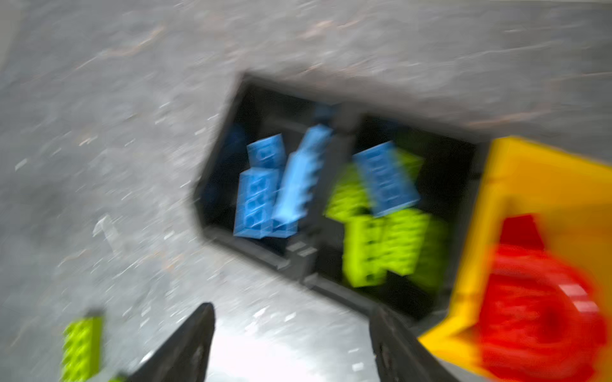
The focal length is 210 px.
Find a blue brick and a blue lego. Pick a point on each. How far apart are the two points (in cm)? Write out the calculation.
Blue brick: at (258, 183), depth ≈ 23.2 cm
Blue lego: at (392, 191), depth ≈ 20.9 cm
Difference across the image ≈ 13.5 cm
Depth difference = 23.2 − 20.9 = 2.3 cm
Total distance = √(difference across the image² + depth difference²) = √(13.5² + 2.3²) = 13.7 cm
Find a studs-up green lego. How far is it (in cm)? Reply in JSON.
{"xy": [83, 332], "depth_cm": 26.8}
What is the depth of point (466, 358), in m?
0.178
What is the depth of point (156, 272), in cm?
28.6
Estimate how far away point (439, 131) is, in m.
0.181
